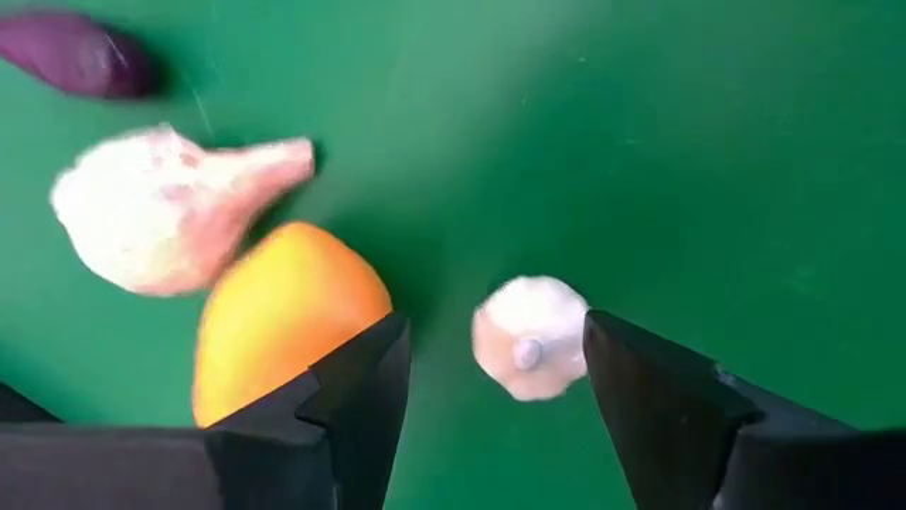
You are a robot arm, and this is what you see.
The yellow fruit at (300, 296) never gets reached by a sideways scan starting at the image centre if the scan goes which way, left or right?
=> right
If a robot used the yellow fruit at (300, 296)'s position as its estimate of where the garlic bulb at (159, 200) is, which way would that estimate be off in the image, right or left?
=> right
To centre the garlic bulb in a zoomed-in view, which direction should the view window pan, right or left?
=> left
